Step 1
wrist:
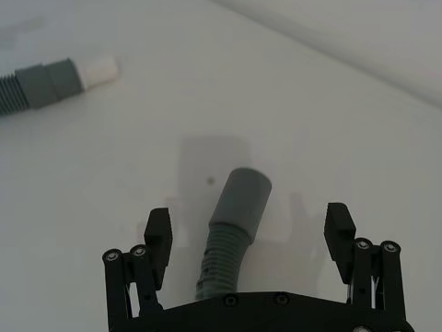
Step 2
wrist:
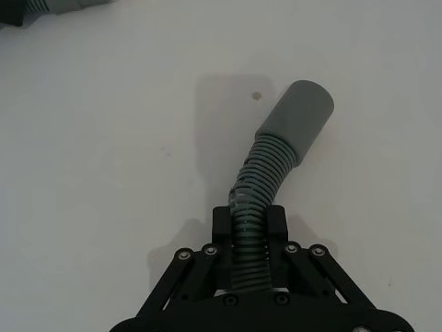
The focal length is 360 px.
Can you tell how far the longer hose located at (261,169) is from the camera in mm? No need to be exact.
173 millimeters

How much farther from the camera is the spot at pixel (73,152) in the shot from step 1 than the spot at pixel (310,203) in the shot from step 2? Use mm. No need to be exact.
62 millimeters

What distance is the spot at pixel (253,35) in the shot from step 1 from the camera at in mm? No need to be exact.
326 millimeters

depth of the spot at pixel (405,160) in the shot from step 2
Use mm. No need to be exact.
188 millimeters

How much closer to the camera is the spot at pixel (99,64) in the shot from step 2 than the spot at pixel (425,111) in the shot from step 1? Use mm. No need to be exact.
72 millimeters

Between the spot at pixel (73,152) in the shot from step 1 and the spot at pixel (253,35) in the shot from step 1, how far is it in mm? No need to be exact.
186 millimeters

